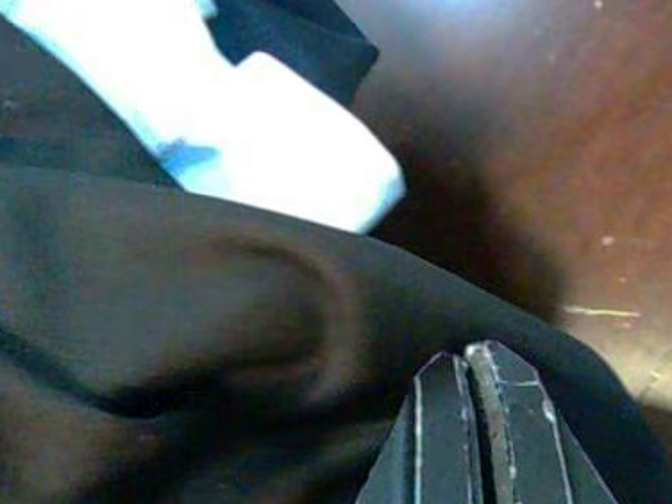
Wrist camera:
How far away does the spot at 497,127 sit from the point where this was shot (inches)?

approximately 9.3 in

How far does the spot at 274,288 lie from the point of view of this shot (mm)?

approximately 98 mm

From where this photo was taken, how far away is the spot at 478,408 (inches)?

approximately 3.3 in

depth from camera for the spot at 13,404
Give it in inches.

approximately 3.9 in

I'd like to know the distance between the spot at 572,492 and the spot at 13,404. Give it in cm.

approximately 7.1 cm

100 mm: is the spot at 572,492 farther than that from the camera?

nope

